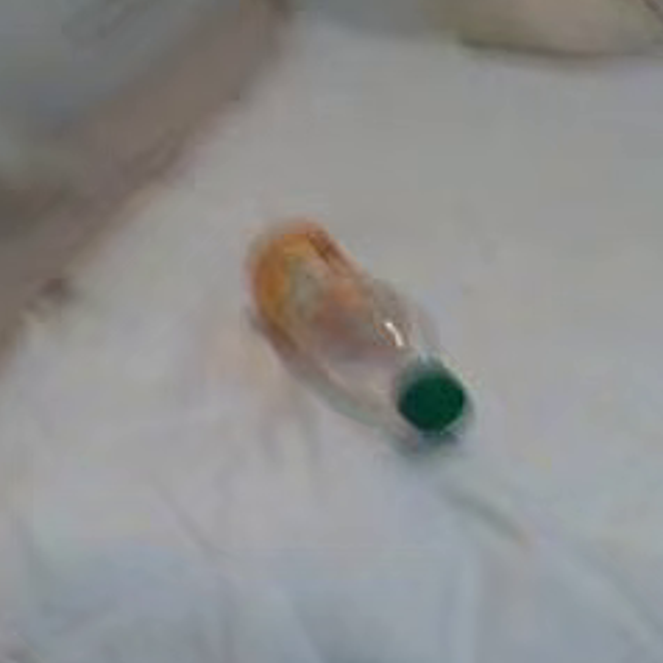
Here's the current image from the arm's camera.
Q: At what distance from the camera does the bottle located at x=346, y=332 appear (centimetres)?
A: 56.7
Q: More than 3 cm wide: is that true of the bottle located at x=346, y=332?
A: Yes.
